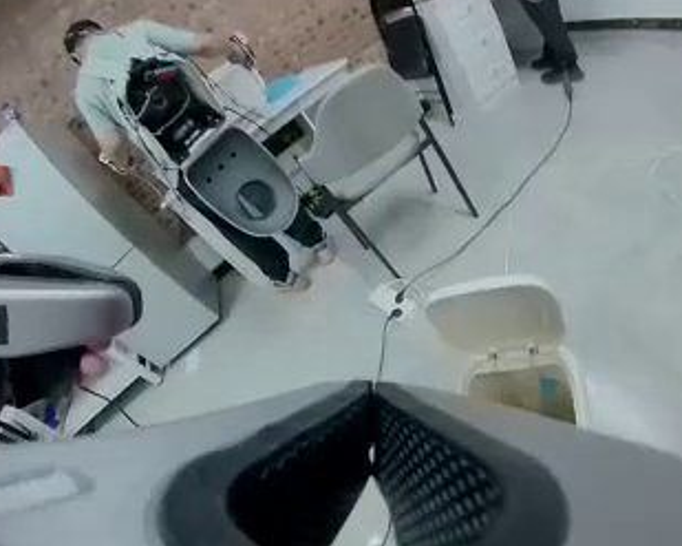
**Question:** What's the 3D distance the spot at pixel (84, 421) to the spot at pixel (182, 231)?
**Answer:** 144.8 cm

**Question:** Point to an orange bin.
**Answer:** I don't see the orange bin anywhere in the frame.

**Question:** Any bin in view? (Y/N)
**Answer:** Y

